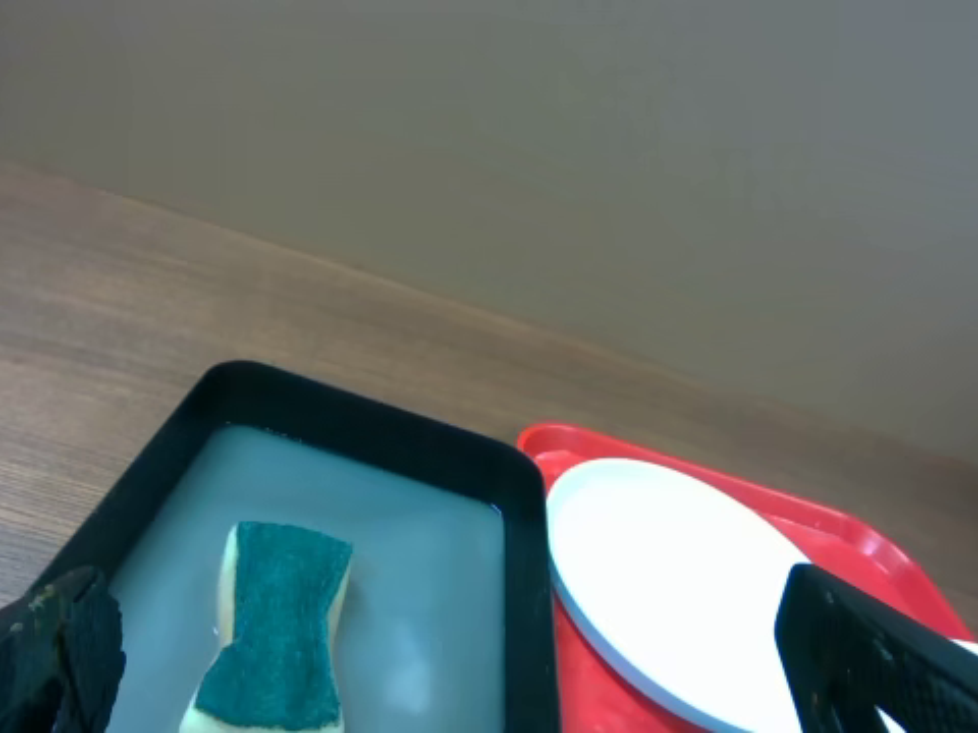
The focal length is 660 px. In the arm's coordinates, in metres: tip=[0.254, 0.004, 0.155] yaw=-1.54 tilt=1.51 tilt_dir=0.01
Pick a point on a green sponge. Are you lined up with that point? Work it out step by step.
Green sponge: pixel (269, 691)
Going straight down, the gripper lands: below the picture
Gap right in the picture ≈ -0.016 m
Gap up in the picture ≈ 0.072 m
Picture right, in the arm's axes = (cos(yaw), sin(yaw)) = (cos(-1.54), sin(-1.54)) = (0.031, -1.000)
Picture up, in the arm's axes = (-sin(yaw), cos(yaw)) = (1.000, 0.031)
Move = gap right × picture right + gap up × picture up = -0.016 × (0.031, -1.000) + 0.072 × (1.000, 0.031) = (0.072, 0.018) m
Goal = tip + move = (0.254, 0.004) + (0.072, 0.018) = (0.326, 0.022) m
Distance to move = √(0.072² + 0.018²) = 0.074 m
Lined up (within 0.02 m)? 0.074 ≥ 0.02, so no
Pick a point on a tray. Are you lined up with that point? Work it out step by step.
Tray: pixel (604, 703)
Going straight down, the gripper lands: below the picture
Gap right in the picture ≈ 0.131 m
Gap up in the picture ≈ 0.116 m
Picture right, in the arm's axes = (cos(yaw), sin(yaw)) = (cos(-1.54), sin(-1.54)) = (0.031, -1.000)
Picture up, in the arm's axes = (-sin(yaw), cos(yaw)) = (1.000, 0.031)
Move = gap right × picture right + gap up × picture up = 0.131 × (0.031, -1.000) + 0.116 × (1.000, 0.031) = (0.120, -0.127) m
Goal = tip + move = (0.254, 0.004) + (0.120, -0.127) = (0.374, -0.123) m
Distance to move = √(0.120² + (-0.127)²) = 0.175 m
Lined up (within 0.02 m)? 0.175 ≥ 0.02, so no
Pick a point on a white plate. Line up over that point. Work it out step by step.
White plate: pixel (673, 560)
Going straight down, the gripper lands: below the picture
Gap right in the picture ≈ 0.198 m
Gap up in the picture ≈ 0.221 m
Picture right, in the arm's axes = (cos(yaw), sin(yaw)) = (cos(-1.54), sin(-1.54)) = (0.031, -1.000)
Picture up, in the arm's axes = (-sin(yaw), cos(yaw)) = (1.000, 0.031)
Move = gap right × picture right + gap up × picture up = 0.198 × (0.031, -1.000) + 0.221 × (1.000, 0.031) = (0.227, -0.191) m
Goal = tip + move = (0.254, 0.004) + (0.227, -0.191) = (0.481, -0.187) m
Distance to move = √(0.227² + (-0.191)²) = 0.297 m
Lined up to begin with (within 0.02 m)? 0.297 ≥ 0.02, so no
